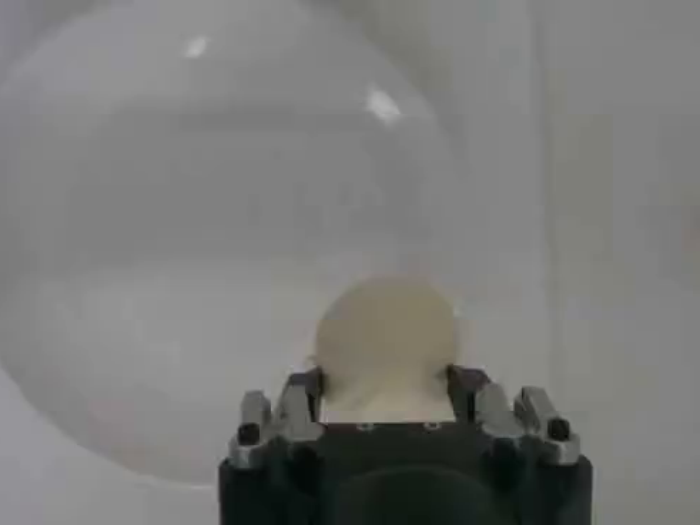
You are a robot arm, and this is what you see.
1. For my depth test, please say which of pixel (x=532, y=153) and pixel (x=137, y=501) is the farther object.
pixel (x=532, y=153)
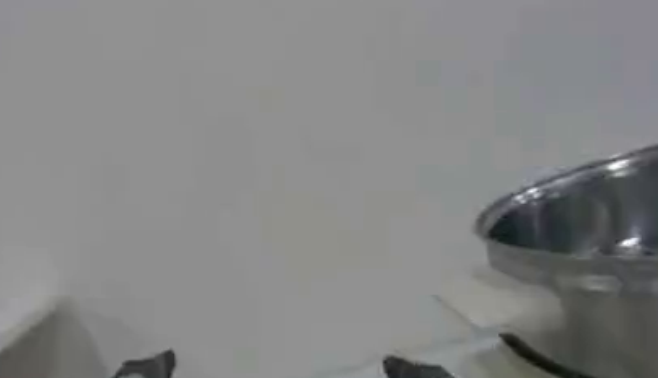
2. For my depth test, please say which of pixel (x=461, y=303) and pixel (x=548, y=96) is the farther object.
pixel (x=548, y=96)
